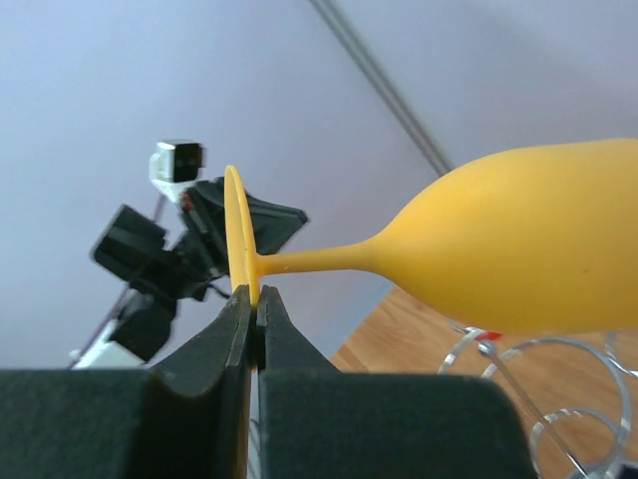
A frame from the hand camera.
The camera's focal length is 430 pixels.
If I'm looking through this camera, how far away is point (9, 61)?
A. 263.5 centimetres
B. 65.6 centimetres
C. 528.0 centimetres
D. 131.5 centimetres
B
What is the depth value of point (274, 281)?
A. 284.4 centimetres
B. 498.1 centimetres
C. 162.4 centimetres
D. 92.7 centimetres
D
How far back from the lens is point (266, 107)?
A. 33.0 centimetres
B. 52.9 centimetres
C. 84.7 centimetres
C
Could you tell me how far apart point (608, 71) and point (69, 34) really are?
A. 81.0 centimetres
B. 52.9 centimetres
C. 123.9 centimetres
A
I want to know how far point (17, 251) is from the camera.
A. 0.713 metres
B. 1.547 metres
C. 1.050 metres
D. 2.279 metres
A
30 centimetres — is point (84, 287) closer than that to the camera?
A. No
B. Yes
A
